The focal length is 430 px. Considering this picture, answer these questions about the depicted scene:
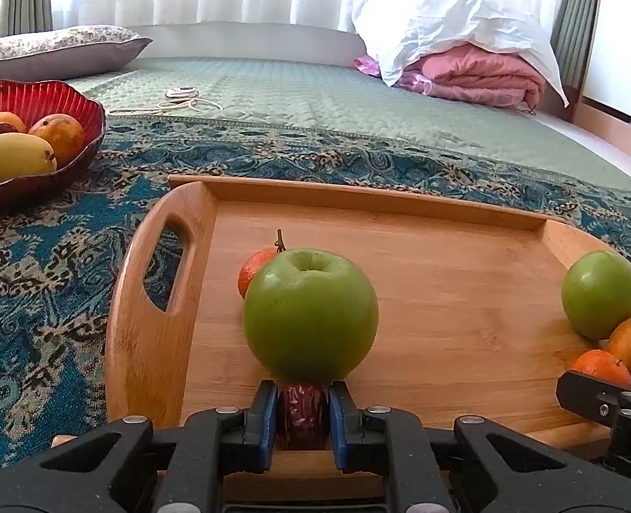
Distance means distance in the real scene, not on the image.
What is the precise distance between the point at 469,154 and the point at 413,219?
340 millimetres

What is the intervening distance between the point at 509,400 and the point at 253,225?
21.0 centimetres

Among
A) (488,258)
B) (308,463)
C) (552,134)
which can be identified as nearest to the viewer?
(308,463)

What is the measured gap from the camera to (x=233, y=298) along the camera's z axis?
0.767ft

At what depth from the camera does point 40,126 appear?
35.2cm

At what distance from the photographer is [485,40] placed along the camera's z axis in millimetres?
1199

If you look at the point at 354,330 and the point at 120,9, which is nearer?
the point at 354,330

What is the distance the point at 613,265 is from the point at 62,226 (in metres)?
0.392

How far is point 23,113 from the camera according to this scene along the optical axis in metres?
0.386

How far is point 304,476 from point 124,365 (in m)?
0.081

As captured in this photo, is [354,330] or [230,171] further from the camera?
[230,171]

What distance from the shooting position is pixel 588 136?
1.274 m

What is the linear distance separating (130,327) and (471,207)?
30.5cm

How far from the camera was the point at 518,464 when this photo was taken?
0.078 m

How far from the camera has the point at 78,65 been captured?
100.3 cm

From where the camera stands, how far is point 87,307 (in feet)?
0.691

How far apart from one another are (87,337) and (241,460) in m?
0.140

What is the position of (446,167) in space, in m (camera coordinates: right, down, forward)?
(0.162, -0.111, 0.500)

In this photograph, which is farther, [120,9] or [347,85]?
[120,9]

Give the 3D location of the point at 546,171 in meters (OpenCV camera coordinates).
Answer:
(0.394, -0.150, 0.640)

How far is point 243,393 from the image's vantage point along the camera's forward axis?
179mm

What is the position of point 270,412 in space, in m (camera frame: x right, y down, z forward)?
(-0.013, 0.043, 0.112)

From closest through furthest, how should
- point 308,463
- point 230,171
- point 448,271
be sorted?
1. point 308,463
2. point 448,271
3. point 230,171
